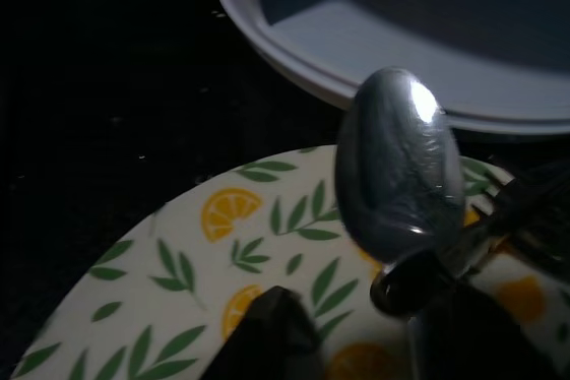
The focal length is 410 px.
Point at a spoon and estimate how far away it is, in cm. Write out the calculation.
Position in the image: (398, 177)
Edge pixels: (334, 175), (457, 152)
Apparent size = sqrt((457 - 334)^2 + (175 - 152)^2) = 125 px
Real size: about 3.4 cm
Depth = focal length * real size / apparent size = 410 * 3.4 / 125 = 11.2 cm
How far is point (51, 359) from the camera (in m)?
0.109
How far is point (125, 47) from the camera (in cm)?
17.5
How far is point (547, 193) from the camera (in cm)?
11.5
